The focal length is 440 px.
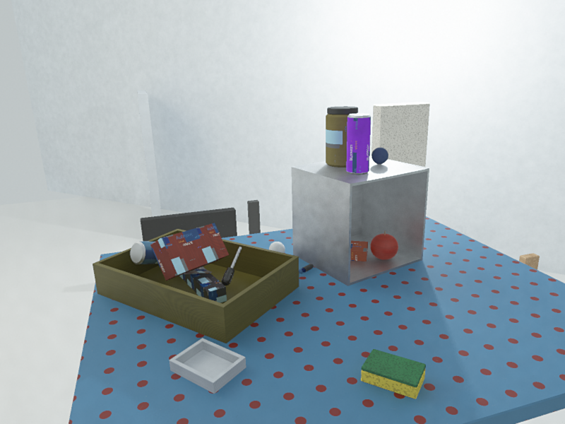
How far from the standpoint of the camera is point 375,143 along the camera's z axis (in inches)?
100.55

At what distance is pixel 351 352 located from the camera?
773 mm

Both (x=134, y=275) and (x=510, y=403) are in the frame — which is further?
(x=134, y=275)

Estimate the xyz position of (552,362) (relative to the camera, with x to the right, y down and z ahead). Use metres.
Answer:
(0.449, 0.249, 0.735)

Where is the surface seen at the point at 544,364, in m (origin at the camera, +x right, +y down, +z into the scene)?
(0.433, 0.251, 0.730)

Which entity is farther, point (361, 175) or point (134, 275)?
point (361, 175)

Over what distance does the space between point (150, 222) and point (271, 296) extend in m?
1.92

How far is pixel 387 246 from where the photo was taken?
1096mm

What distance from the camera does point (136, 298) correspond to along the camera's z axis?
3.042 ft

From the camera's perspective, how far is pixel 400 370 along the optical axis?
2.239 ft

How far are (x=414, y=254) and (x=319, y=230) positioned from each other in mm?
274

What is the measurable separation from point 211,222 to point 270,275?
1933 mm

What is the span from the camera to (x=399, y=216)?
1170 millimetres

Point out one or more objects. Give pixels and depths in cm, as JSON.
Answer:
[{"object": "ball", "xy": [379, 155], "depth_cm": 109.7}, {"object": "tray", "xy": [207, 364], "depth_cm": 74.7}, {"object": "jar", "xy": [337, 135], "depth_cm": 107.2}, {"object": "screwdriver", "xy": [230, 271], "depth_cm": 96.2}]

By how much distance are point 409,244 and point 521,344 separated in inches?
16.21

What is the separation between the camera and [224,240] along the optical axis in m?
1.10

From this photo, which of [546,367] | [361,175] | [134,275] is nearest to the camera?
[546,367]

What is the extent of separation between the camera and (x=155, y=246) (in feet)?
3.04
